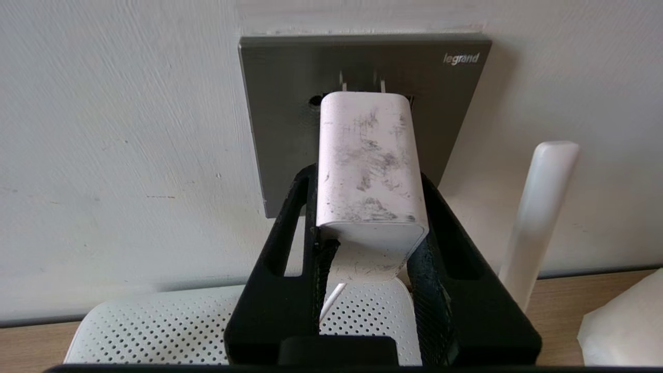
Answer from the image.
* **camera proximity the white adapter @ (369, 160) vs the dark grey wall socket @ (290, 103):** white adapter
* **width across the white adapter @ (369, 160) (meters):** 0.03
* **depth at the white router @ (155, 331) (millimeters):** 203
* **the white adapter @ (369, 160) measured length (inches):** 2
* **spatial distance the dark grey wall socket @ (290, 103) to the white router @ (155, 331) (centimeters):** 17
